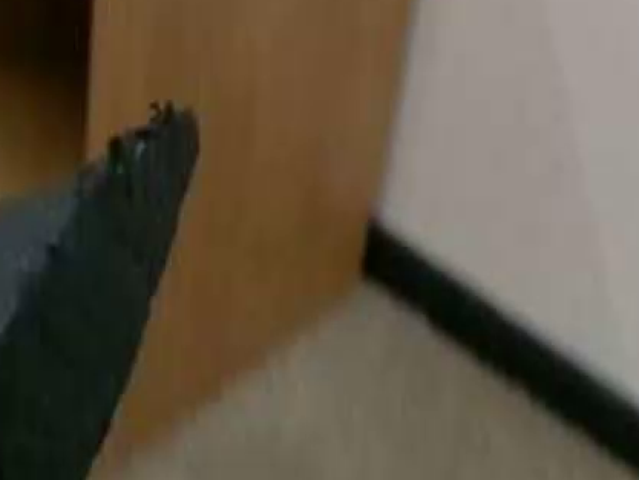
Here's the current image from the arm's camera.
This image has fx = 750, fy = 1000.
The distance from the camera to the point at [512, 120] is 25.4 inches.
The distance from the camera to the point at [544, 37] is 24.0 inches.
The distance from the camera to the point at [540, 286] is 26.2 inches.
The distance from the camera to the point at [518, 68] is 24.8 inches.
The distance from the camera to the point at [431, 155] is 28.0 inches.
